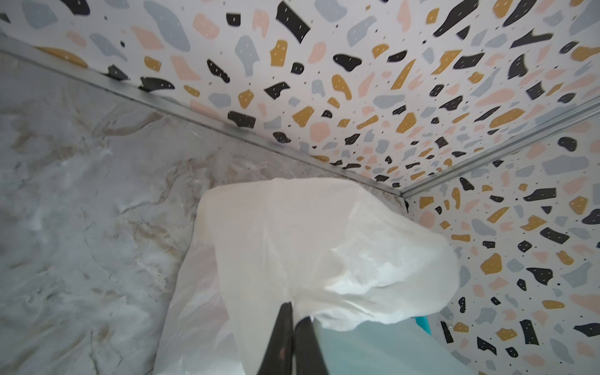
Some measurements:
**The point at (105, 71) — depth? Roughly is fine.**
32 centimeters.

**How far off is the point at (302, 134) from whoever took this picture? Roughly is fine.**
50 centimeters.

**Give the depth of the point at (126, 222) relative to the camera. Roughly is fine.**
26 centimeters.

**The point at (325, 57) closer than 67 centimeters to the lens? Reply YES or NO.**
YES.

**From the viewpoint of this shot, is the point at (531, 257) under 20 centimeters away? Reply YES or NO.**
NO.

